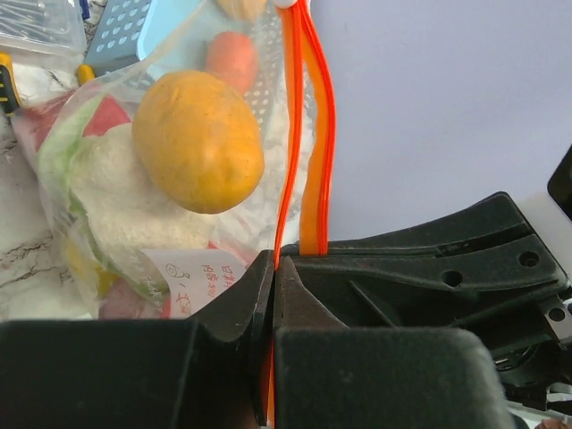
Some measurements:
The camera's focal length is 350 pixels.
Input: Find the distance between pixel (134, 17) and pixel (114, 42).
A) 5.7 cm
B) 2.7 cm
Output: B) 2.7 cm
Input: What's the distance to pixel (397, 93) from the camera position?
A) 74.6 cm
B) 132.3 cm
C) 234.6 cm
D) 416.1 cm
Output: A) 74.6 cm
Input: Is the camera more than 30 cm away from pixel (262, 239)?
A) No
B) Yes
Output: B) Yes
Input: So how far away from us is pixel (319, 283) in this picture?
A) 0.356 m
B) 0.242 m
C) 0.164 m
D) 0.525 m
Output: C) 0.164 m
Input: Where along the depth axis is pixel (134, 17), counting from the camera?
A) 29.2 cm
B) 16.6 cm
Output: A) 29.2 cm
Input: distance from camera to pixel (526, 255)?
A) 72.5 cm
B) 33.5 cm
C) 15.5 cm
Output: C) 15.5 cm
